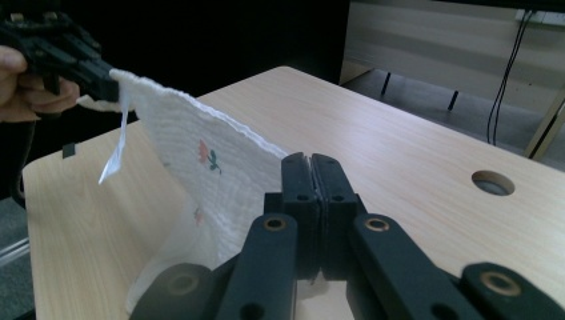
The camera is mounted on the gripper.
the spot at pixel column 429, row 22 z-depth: 136 centimeters
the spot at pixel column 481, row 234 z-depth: 33 centimeters
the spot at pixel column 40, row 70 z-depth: 26 centimeters
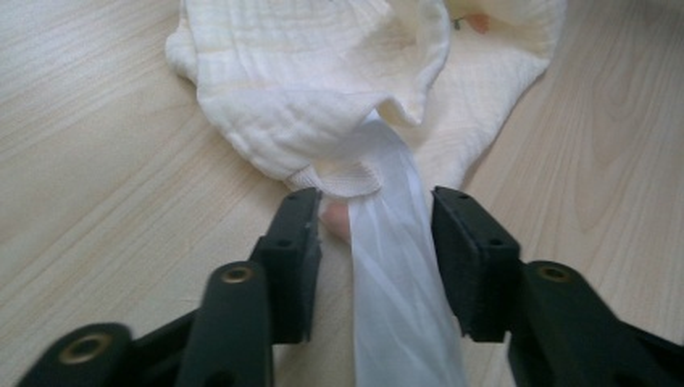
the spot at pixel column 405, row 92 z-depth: 16 centimeters
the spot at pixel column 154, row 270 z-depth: 12 centimeters
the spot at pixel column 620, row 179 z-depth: 17 centimeters
